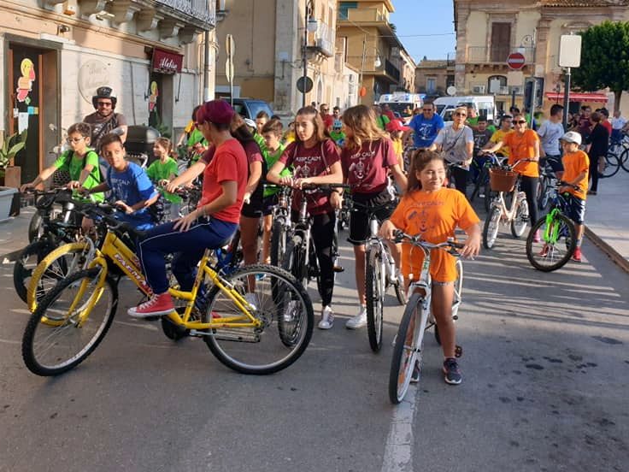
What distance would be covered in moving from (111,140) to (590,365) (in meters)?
4.00

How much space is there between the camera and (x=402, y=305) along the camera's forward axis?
699 cm

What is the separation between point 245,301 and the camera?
4.91 meters

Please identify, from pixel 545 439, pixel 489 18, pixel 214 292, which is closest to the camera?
pixel 545 439

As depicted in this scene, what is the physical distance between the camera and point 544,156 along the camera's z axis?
1132cm

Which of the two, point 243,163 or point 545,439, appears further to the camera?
point 243,163

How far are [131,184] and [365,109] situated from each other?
6.52ft

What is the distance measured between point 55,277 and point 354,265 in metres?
4.12

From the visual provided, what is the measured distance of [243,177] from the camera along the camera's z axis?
489 centimetres

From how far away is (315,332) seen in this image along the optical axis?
6059 mm

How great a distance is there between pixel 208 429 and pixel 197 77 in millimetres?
18258

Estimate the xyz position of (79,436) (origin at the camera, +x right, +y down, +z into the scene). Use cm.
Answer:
(-126, 107, 396)

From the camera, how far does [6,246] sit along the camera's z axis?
8.80m

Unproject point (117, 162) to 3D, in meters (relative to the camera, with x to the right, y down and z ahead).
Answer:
(-1.54, -0.57, 5.79)

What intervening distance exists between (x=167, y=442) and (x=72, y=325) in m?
1.33

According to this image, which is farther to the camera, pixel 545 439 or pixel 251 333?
pixel 251 333

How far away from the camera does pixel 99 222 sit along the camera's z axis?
529 cm

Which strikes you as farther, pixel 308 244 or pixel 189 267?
pixel 308 244

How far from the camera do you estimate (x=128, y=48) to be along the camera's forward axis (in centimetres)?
1661

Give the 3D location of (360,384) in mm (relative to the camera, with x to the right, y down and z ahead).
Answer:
(302, 979, 4887)

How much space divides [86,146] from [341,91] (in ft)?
153

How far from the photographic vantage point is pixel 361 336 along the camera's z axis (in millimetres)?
5996

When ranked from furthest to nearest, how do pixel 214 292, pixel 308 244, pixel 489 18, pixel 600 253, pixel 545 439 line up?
pixel 489 18, pixel 600 253, pixel 308 244, pixel 214 292, pixel 545 439
